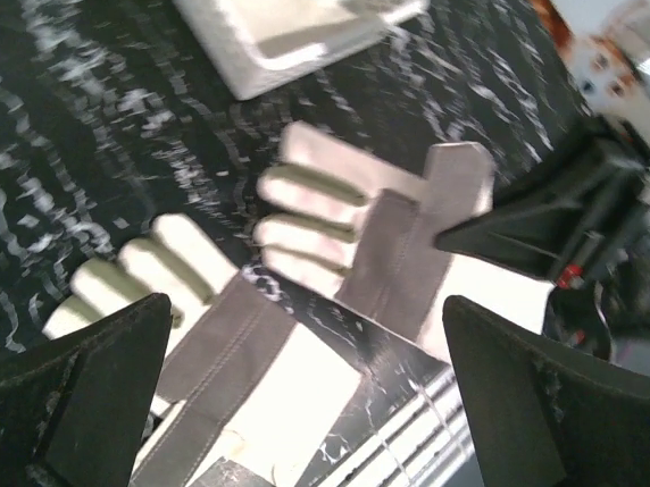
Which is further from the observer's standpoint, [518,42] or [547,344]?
[518,42]

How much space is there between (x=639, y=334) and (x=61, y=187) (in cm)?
56.3

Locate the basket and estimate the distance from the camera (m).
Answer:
(243, 68), 0.392 m

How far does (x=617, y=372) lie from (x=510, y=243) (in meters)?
0.237

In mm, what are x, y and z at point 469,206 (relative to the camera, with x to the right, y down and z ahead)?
(97, -25, 302)

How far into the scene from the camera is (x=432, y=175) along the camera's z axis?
305mm

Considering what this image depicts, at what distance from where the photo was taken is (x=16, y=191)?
0.347 metres

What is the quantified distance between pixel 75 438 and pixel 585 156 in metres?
0.287

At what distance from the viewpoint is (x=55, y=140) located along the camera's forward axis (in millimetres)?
365

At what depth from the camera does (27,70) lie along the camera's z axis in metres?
0.365

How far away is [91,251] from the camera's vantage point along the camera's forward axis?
362mm

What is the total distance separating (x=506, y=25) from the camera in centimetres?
62.3

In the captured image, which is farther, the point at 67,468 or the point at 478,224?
the point at 478,224

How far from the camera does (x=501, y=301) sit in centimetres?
35.3

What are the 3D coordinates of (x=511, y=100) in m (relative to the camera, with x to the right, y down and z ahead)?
(0.248, -0.190, 0.601)

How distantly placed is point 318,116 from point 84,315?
296 millimetres

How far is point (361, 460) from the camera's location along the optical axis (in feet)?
1.408

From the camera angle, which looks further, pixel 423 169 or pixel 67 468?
pixel 423 169
